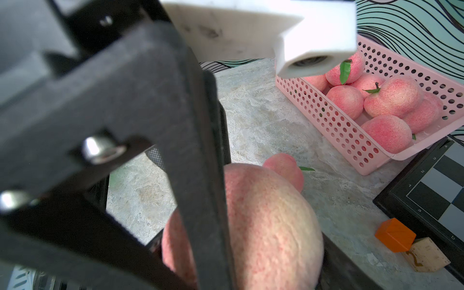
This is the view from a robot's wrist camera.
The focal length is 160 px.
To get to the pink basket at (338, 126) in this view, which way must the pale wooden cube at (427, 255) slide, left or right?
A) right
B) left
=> B)
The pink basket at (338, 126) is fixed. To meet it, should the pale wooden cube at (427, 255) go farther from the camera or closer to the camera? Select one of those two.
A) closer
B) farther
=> B)
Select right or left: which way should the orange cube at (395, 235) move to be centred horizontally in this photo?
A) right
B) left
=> B)
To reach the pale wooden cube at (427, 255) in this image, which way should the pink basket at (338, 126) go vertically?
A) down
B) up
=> A)
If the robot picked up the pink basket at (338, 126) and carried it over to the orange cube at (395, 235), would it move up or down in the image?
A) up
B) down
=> B)
